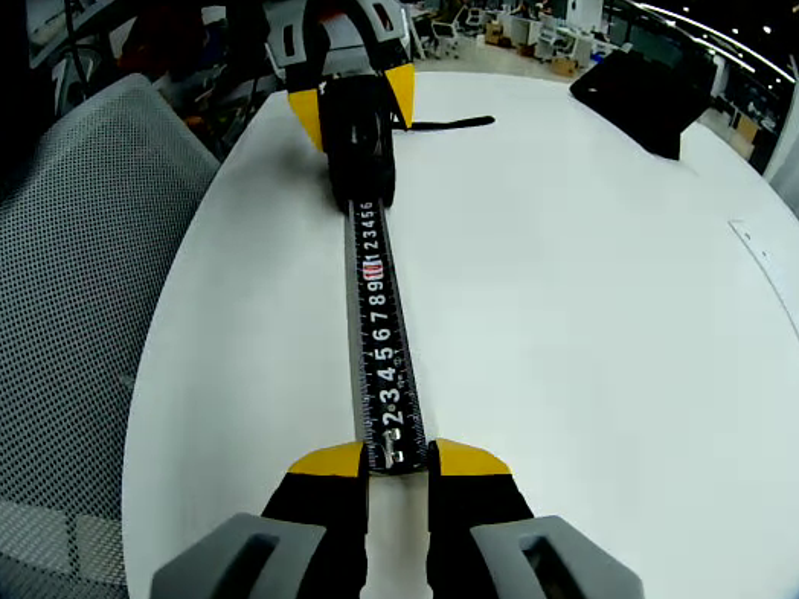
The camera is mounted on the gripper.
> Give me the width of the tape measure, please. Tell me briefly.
Around 24 millimetres, I'd say.
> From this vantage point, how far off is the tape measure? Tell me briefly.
That's 115 millimetres.
